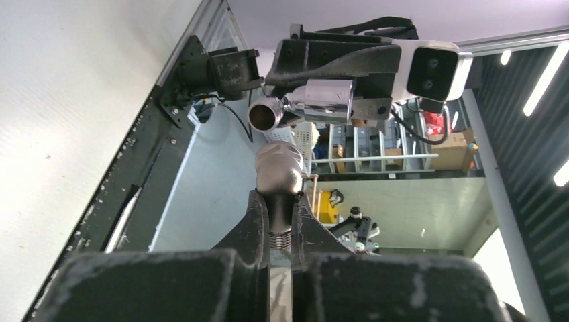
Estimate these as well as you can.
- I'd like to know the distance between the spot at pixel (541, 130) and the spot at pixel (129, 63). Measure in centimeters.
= 421.8
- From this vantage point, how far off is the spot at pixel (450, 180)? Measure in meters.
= 4.091
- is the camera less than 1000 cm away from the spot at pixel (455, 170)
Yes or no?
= yes
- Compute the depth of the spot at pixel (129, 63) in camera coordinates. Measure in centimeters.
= 43.2
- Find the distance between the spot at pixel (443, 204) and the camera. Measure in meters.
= 4.303
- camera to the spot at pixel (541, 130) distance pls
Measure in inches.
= 127.6
